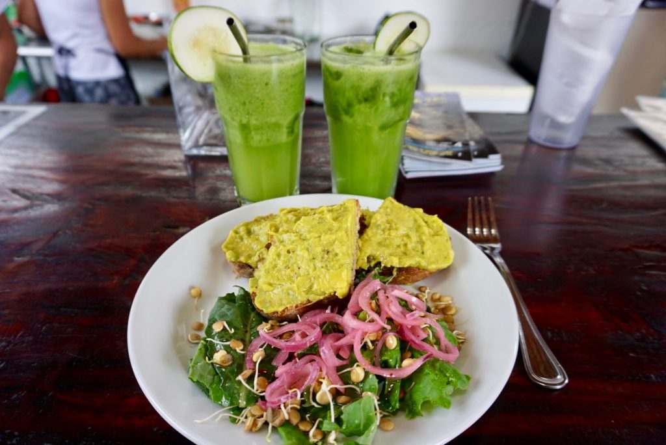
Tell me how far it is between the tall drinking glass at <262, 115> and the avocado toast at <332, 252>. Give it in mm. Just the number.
157
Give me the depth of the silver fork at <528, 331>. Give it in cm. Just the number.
34.3
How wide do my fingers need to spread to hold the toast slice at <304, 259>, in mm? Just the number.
80
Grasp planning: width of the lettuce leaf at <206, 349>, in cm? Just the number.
4.5
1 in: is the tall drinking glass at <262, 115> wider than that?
Yes.
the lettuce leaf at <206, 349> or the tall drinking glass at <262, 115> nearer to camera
lettuce leaf
